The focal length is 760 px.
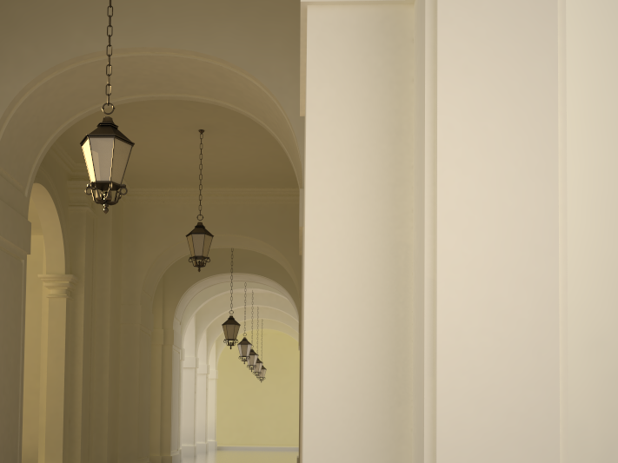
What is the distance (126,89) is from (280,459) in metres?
20.7

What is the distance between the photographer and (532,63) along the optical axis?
378 centimetres

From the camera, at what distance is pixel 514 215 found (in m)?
3.61

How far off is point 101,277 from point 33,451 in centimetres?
750

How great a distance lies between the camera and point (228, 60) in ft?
29.9

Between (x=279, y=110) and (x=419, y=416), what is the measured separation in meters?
6.17

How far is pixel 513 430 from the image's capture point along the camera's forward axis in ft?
11.1

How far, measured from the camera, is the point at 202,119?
44.9 feet

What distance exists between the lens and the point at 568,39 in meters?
5.79

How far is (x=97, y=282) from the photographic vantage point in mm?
16058

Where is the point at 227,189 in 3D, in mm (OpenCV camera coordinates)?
(-1824, -901, 17398)

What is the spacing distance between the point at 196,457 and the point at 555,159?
1060 inches

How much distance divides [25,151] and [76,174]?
6.19 meters

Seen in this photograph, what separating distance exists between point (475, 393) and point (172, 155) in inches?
497

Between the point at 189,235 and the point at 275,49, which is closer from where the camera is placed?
the point at 275,49

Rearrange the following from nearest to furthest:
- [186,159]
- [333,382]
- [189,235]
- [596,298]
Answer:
[333,382]
[596,298]
[189,235]
[186,159]

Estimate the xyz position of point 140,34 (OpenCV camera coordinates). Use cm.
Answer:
(-192, -219, 917)

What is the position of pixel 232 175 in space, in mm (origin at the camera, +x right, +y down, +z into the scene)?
(-1618, -1157, 16537)

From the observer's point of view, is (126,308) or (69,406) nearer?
(69,406)

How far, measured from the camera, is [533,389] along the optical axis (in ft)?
11.2

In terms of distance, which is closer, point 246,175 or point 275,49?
point 275,49

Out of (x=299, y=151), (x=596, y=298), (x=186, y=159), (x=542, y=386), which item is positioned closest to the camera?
(x=542, y=386)

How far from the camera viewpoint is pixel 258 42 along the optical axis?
30.0 ft
